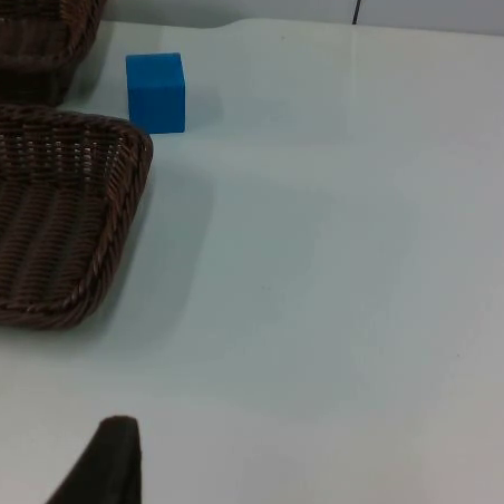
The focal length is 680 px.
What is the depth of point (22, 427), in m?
0.421
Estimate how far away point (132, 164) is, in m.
0.487
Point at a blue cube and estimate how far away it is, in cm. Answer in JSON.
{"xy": [155, 76], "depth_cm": 57.5}
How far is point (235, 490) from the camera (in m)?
0.394
